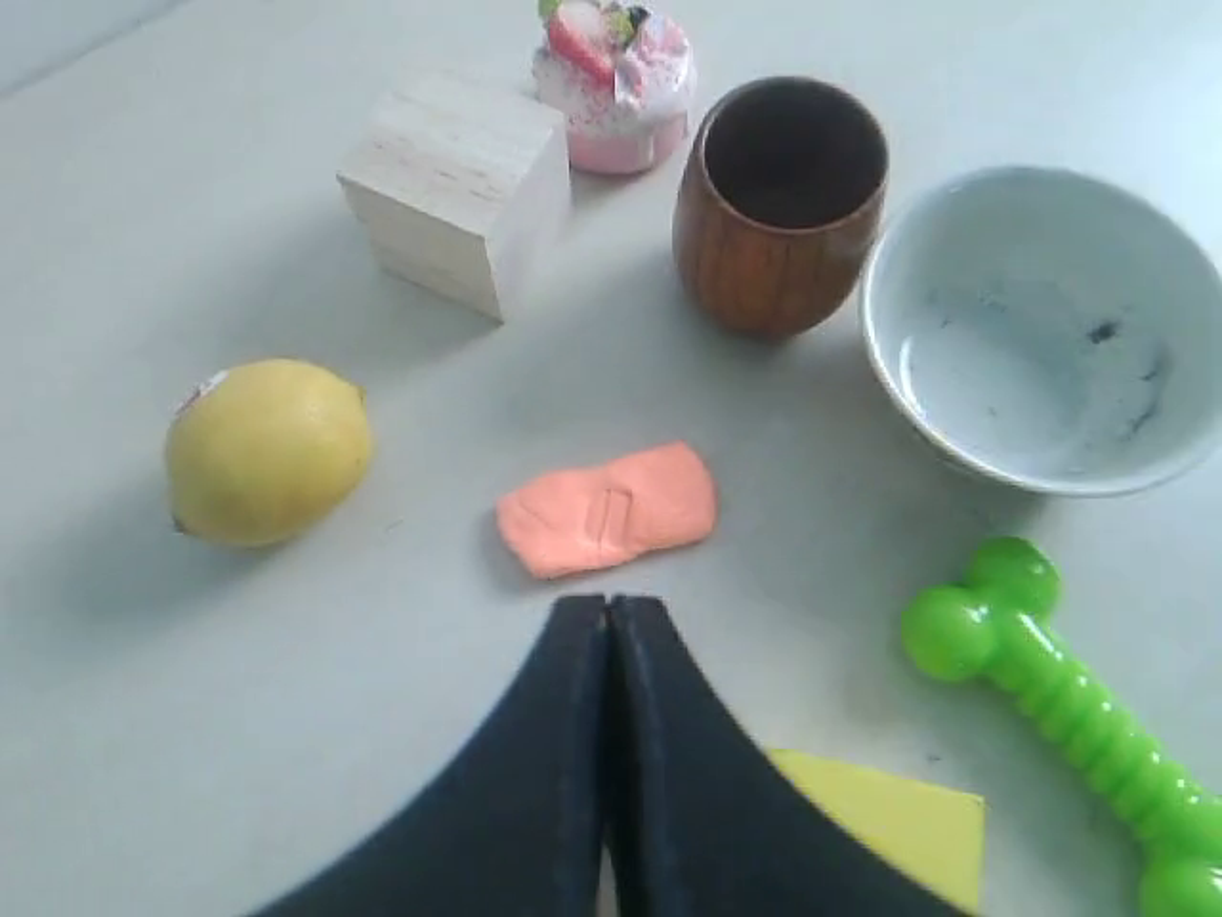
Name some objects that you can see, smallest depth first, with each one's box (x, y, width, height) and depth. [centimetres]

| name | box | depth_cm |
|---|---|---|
| yellow block | [769, 751, 216, 162] | 25.1 |
| yellow lemon | [164, 359, 208, 187] | 30.1 |
| green dumbbell toy | [901, 537, 321, 380] | 30.7 |
| white wooden block | [338, 73, 233, 248] | 33.3 |
| pink eraser | [496, 441, 222, 138] | 33.7 |
| brown wooden cup | [672, 76, 216, 262] | 36.2 |
| white bowl | [861, 166, 361, 329] | 37.0 |
| toy cupcake | [533, 0, 164, 176] | 37.3 |

